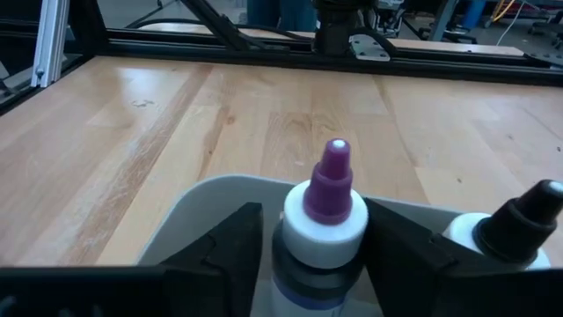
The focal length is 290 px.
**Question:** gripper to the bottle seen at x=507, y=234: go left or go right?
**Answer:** That's right.

